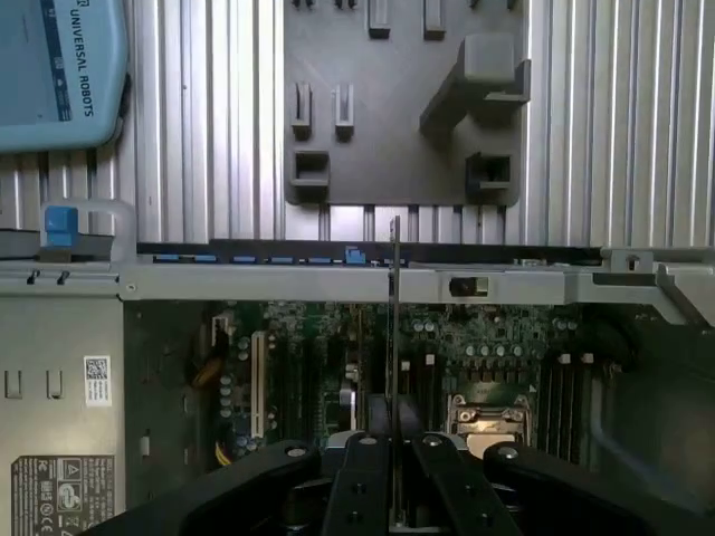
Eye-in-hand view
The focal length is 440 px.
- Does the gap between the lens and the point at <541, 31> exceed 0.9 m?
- No.
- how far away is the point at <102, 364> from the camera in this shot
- 0.218 m.
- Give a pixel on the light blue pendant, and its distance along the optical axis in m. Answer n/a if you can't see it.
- <62, 67>, 0.335 m
